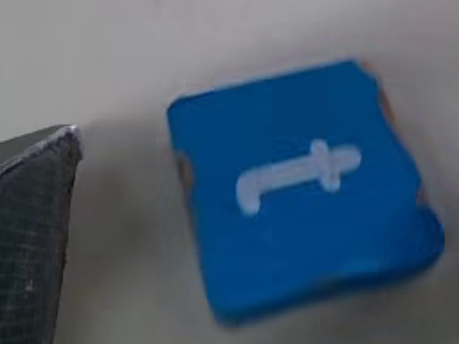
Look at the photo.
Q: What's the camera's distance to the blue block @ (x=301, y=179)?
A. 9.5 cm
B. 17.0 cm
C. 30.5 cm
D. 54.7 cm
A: A
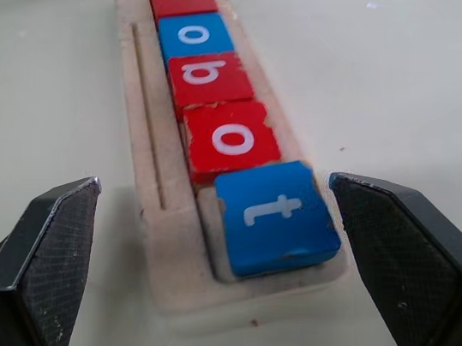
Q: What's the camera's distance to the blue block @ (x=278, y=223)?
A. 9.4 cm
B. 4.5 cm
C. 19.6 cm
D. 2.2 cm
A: A
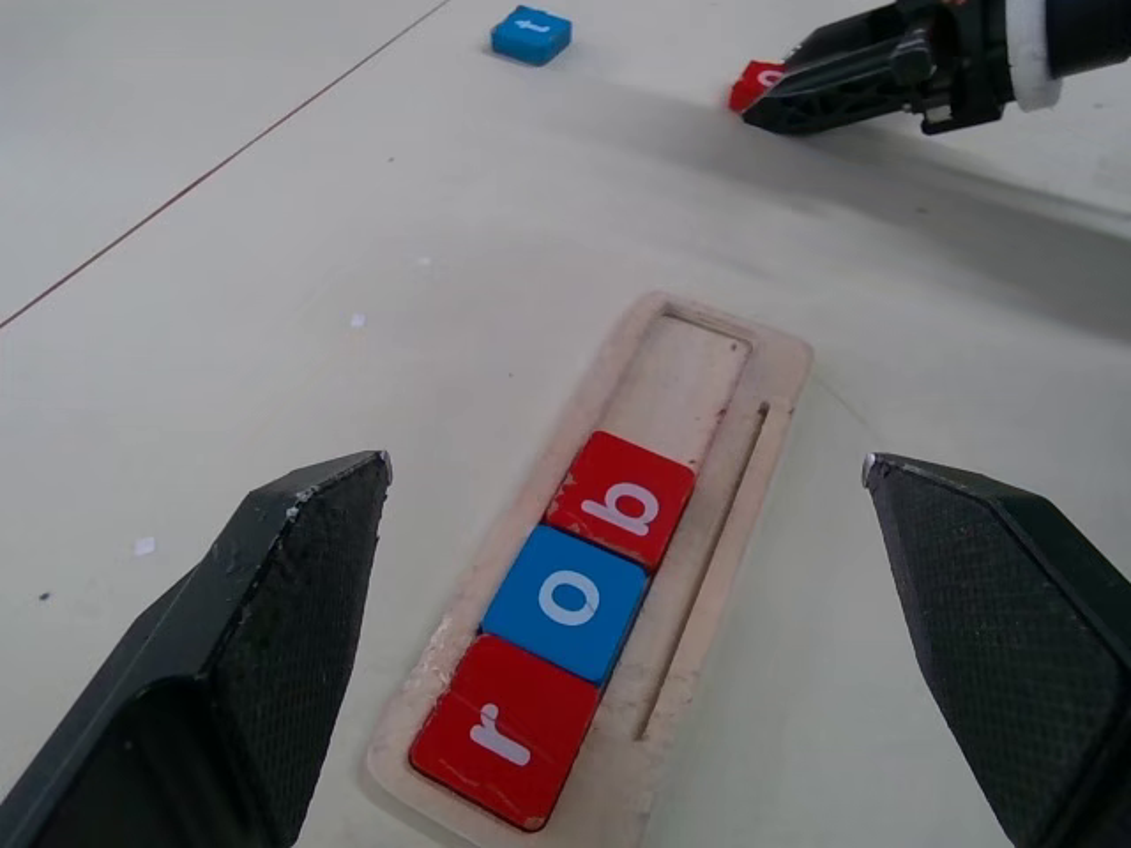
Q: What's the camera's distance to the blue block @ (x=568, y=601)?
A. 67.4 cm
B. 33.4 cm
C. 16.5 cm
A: C
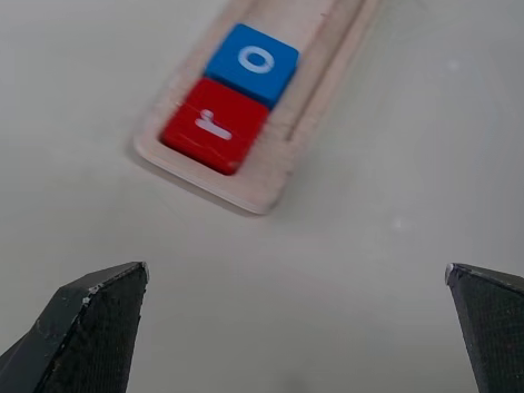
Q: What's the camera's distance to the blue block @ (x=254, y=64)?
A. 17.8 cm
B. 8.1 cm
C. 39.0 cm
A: A
